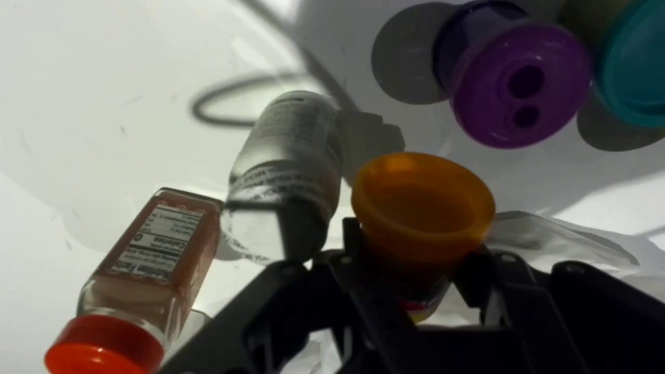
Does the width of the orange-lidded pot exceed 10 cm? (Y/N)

N

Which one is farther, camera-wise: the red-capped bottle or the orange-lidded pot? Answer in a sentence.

I'd go with the red-capped bottle.

